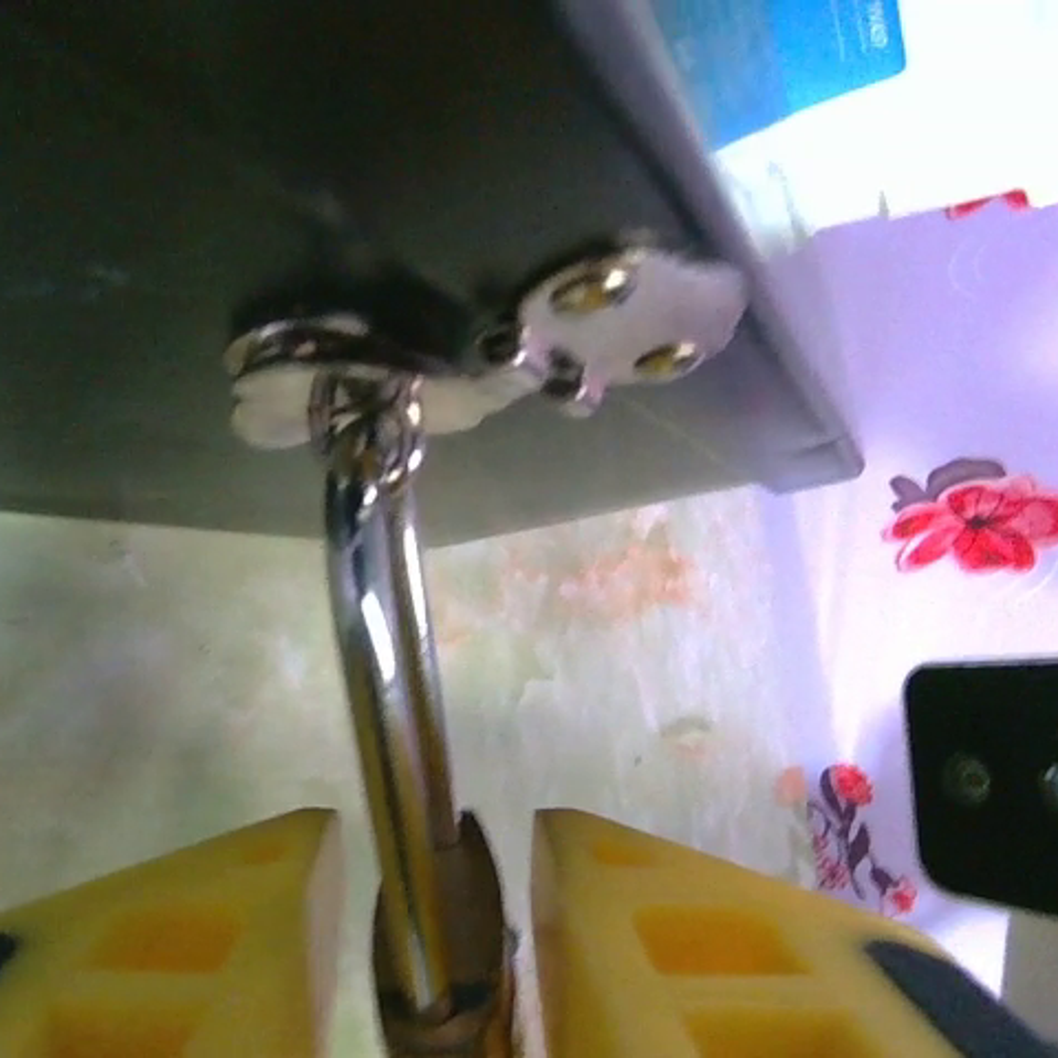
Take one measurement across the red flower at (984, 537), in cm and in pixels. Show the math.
Physical span ≈ 6.3 cm
Endpoints: (982, 481), (986, 569)
Span in pixels = √((986 − 982)² + (569 − 481)²) = 88 px
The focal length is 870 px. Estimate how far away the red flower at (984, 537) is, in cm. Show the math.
Distance from the camera = focal length × physical span ÷ span in pixels = 870 × 6.3 ÷ 88 = 62.3 cm
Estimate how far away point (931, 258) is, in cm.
66.0
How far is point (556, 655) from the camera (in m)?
0.24
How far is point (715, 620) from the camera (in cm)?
42.2
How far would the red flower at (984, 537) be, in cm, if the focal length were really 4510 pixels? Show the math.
Distance from the camera = focal length × physical span ÷ span in pixels = 4510 × 6.3 ÷ 88 = 322.9 cm
